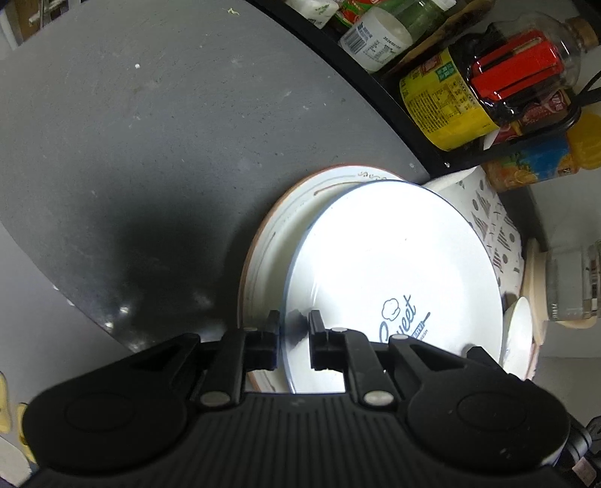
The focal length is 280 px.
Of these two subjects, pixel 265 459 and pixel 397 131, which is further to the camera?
pixel 397 131

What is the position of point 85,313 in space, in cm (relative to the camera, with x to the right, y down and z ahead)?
(-12.4, 3.7, 12.6)

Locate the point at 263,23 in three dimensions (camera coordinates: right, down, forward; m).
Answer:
(-0.033, -0.219, 0.203)

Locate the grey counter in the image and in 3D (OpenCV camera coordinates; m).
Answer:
(132, 131), at (-0.108, -0.077, 0.147)

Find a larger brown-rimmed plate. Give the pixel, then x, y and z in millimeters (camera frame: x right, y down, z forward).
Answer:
(278, 225), at (-10, -13, 150)

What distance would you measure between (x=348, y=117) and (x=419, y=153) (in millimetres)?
89

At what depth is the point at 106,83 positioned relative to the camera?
0.138 m

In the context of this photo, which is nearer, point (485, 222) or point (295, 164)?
point (295, 164)

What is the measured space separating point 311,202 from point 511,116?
21.5cm

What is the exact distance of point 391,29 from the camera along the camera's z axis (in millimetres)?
184

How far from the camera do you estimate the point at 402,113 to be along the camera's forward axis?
0.767 feet

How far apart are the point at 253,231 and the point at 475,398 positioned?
0.155m

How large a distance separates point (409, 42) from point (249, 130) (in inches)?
7.03

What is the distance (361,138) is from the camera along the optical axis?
23.5cm

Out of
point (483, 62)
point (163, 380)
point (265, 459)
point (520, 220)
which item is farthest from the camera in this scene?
point (520, 220)

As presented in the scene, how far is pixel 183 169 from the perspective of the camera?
16.2cm

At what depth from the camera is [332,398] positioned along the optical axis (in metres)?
0.060

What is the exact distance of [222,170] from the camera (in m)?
0.174

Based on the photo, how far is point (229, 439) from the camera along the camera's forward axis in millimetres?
46
